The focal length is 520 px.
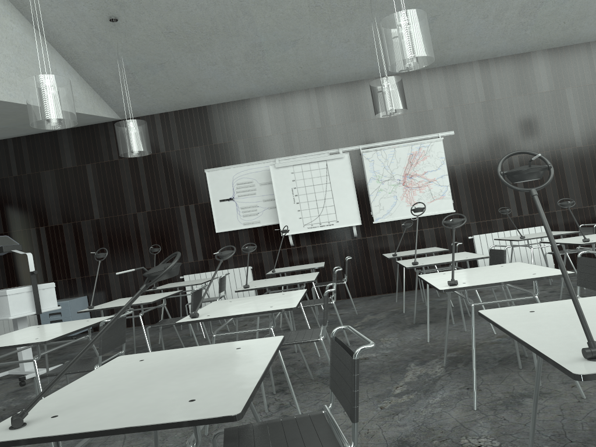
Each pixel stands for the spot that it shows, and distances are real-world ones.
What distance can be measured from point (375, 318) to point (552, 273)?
324 cm

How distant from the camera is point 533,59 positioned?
7.65 metres

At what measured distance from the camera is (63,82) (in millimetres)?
4242

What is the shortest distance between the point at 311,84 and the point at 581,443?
647 centimetres

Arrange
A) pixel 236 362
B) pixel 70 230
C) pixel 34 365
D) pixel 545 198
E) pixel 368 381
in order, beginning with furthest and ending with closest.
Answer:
1. pixel 70 230
2. pixel 545 198
3. pixel 368 381
4. pixel 34 365
5. pixel 236 362

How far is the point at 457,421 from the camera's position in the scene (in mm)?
2640

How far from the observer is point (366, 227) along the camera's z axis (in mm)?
7751

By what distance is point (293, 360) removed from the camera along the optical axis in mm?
4413

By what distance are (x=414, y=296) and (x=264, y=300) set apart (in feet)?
13.5

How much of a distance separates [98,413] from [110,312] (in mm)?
7213

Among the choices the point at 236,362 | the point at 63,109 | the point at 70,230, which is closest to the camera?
the point at 236,362

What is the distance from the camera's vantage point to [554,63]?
7.62 meters

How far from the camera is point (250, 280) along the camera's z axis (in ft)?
25.7

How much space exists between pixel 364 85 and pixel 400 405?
229 inches

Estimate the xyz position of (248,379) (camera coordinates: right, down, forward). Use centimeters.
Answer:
(-14, 45, 149)

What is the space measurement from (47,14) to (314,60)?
11.1 ft

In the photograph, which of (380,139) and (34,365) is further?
(380,139)

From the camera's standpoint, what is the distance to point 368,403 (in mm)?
3096

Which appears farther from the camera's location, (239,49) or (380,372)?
(239,49)

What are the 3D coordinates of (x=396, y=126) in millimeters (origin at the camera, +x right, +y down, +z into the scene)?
(1484, -1458, 7765)

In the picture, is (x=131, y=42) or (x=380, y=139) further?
(x=380, y=139)

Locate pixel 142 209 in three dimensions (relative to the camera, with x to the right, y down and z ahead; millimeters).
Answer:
(-2431, -223, 8060)

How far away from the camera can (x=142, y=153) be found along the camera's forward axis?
6.14 metres
